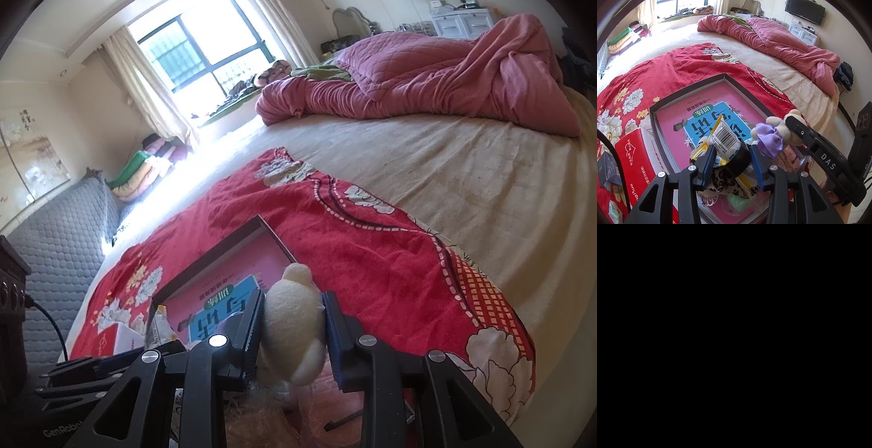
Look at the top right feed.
Q1. open gripper how much for the barcode at (x=725, y=138) (metres)? Digits only.
A1. 0.014

Q2. Whats the length of the barcode at (x=725, y=138)
[metres] Digits only.
A2. 0.023

Q3. Camera-to-pink book at (x=699, y=109) range (metres)? Digits only.
A3. 0.232

